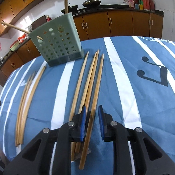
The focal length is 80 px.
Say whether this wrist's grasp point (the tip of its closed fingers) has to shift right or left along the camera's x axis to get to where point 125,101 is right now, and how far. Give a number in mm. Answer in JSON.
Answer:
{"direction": "right", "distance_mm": 55}

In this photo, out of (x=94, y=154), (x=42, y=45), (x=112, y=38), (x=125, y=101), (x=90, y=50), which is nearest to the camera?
(x=94, y=154)

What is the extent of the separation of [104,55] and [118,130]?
0.676 feet

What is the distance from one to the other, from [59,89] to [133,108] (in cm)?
15.7

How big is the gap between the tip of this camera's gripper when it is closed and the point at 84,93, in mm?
38

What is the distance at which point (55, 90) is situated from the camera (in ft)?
0.61

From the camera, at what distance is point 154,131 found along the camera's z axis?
0.270ft

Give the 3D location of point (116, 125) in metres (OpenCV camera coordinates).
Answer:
(0.028, 0.038, 0.074)

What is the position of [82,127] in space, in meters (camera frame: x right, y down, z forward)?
(-0.006, 0.041, 0.078)

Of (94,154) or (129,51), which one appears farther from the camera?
(129,51)

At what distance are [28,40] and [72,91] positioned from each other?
1.61 metres

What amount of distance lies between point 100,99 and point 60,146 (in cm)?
10.8

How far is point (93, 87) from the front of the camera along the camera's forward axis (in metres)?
0.16

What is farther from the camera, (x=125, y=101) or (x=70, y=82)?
(x=70, y=82)

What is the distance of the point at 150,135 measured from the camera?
8.1 centimetres

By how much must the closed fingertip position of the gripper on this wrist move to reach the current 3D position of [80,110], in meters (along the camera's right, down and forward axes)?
(-0.020, 0.002, 0.009)

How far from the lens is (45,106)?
0.540ft

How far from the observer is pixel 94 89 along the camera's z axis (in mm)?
160

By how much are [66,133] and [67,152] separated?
0.80 inches

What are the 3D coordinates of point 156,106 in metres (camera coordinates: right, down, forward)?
(0.118, 0.033, 0.104)

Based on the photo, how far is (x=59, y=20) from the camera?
13.9cm

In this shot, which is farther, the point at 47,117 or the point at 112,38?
the point at 112,38

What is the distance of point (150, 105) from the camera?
0.11 m

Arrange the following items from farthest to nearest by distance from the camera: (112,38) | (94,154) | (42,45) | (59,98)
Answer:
(112,38), (42,45), (59,98), (94,154)

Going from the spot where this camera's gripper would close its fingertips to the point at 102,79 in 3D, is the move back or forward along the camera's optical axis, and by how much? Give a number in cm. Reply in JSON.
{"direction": "forward", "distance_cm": 4.0}

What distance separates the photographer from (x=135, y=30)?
3.224ft

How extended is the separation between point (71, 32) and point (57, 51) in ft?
0.24
